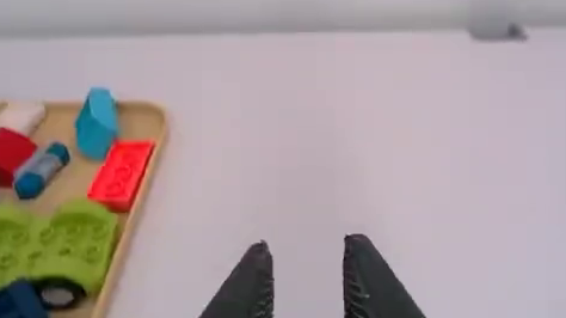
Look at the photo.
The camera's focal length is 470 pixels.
> Determine if the red block is positioned left of the end effector. (yes/no)
Yes.
> What forward distance along the gripper's pointing direction separates the fingertips from the red block in metres? No need to be exact. Reply in plain English.
Roughly 0.21 meters ahead of the tips.
